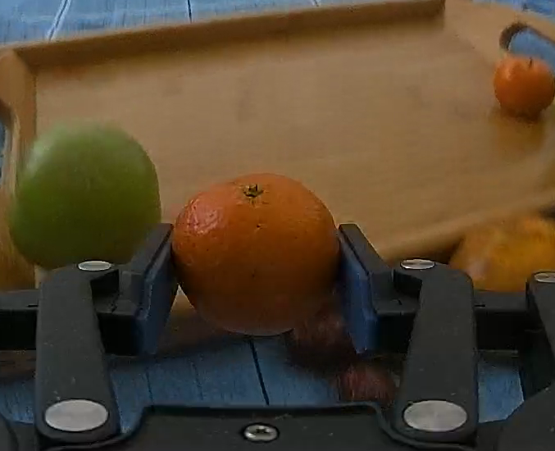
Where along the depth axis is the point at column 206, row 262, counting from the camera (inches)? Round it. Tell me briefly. Around 5 inches.
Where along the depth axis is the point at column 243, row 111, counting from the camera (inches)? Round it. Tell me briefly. Around 13 inches.
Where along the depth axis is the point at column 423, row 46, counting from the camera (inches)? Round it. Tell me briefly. Around 16 inches.
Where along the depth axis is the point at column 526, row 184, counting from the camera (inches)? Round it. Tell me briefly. Around 11 inches.
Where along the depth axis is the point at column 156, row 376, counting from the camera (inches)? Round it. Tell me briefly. Around 8 inches.
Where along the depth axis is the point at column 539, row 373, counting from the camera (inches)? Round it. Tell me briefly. Around 3 inches.
